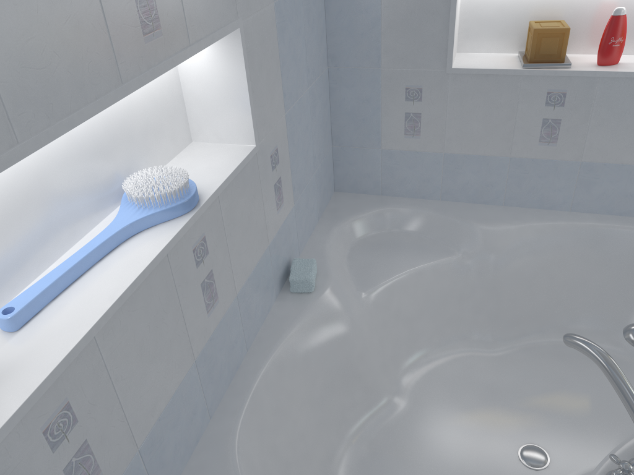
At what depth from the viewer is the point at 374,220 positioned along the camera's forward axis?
230cm

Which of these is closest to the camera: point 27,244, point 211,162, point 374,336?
point 27,244

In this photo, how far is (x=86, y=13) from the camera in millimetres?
852

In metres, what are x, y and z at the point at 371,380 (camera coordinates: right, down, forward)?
(0.19, 0.50, 1.93)

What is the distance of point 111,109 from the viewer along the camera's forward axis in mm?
1225

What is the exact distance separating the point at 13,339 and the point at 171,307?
0.33 meters

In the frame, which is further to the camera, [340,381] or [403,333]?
[403,333]

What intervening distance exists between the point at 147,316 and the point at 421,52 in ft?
4.69

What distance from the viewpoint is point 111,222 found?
1164mm

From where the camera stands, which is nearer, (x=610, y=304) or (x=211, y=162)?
(x=211, y=162)

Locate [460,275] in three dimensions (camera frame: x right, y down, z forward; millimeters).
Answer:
(560, 148, 2136)

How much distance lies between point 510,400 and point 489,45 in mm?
1328

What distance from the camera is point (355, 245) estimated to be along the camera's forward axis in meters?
2.24

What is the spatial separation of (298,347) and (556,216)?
1.17 metres

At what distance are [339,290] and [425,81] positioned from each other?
2.80 feet

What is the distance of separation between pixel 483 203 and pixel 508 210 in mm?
101

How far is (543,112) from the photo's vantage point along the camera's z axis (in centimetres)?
200

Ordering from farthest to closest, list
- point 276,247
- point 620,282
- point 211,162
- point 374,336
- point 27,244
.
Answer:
point 620,282 → point 374,336 → point 276,247 → point 211,162 → point 27,244

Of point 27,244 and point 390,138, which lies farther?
point 390,138

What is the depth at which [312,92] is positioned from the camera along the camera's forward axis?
199cm

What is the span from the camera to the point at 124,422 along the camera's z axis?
1.07 metres

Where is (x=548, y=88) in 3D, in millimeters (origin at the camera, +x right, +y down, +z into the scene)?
(822, -532, 1952)

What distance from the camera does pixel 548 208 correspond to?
220 centimetres
